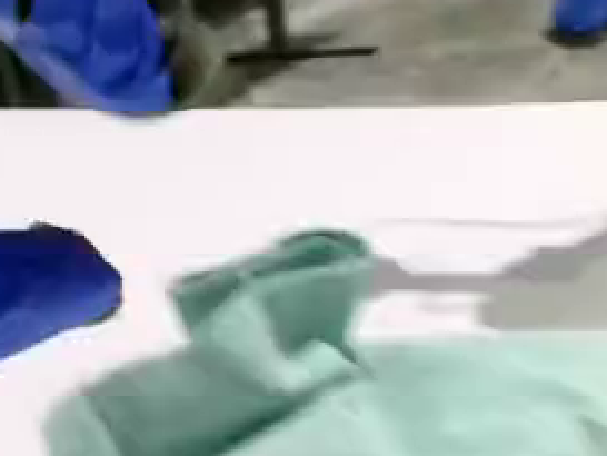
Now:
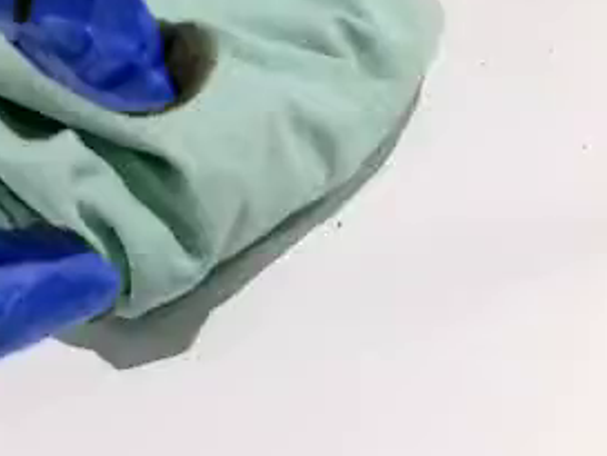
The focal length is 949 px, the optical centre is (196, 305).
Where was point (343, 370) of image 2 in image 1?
out of view
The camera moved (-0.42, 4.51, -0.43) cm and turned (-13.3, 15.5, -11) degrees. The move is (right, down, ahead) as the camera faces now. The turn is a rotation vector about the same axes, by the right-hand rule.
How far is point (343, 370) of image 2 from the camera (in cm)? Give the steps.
In image 1: out of view, so can't triangulate
Depth by eye ≈ 18.6 cm
